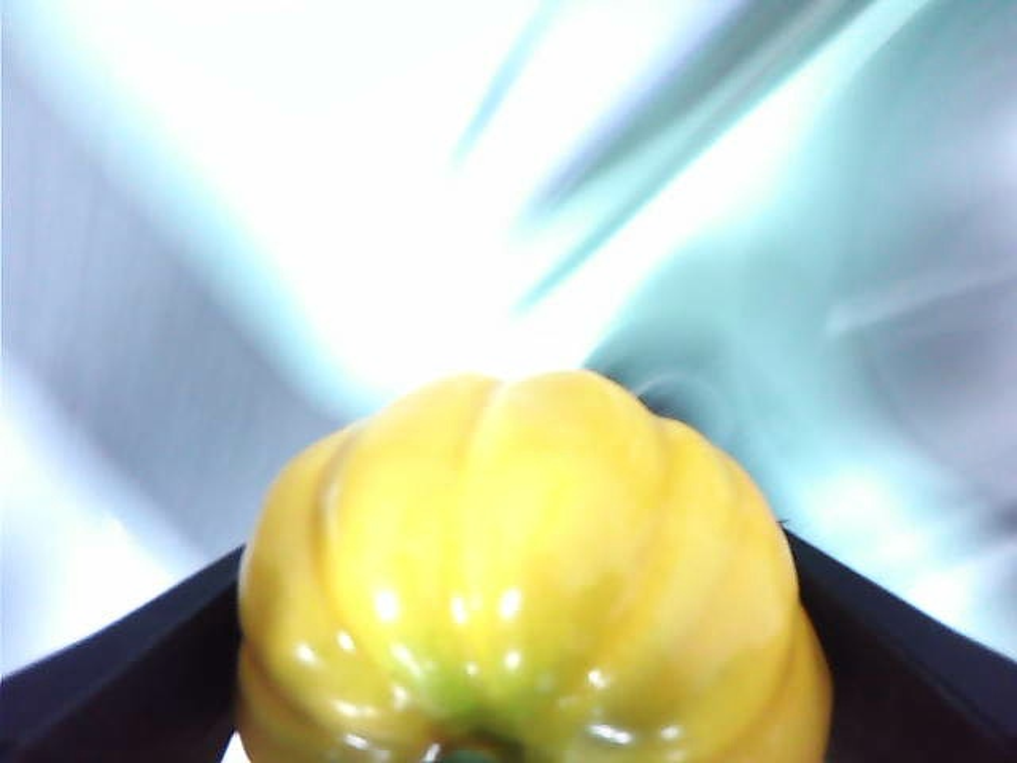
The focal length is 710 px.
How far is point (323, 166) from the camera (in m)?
0.172
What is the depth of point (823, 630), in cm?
9.6
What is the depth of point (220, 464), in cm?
29.4
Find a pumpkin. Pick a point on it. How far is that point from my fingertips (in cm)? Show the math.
Where the fingertips would meet: at (527, 551), depth ~ 12.3 cm
Pumpkin: at (531, 582), depth ~ 7.9 cm
Forward = object depth - fingertip depth = 7.9 - 12.3 = -4.4 cm
Right of the fingertips ~ 0.0 cm
Down from the fingertips ~ -0.7 cm
Distance = sqrt(forward**2 + right**2 + down**2) = sqrt((-4.4)**2 + 0.0**2 + (-0.7)**2) = 4.5 cm
